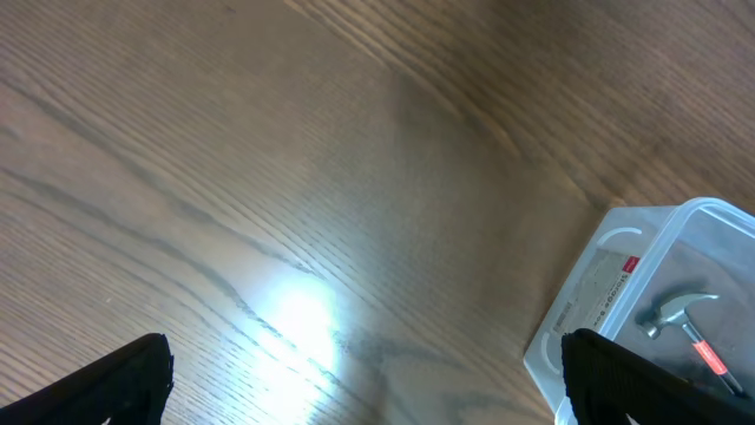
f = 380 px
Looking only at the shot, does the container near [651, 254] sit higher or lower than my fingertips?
higher
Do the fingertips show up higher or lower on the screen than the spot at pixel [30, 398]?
higher
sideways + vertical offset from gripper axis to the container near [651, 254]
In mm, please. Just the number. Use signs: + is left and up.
[-173, -57]
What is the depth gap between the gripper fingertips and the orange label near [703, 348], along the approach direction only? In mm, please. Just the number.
177
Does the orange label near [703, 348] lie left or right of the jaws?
right
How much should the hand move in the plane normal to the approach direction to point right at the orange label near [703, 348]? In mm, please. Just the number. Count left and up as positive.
[-284, -181]
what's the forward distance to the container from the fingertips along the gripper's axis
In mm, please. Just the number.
135
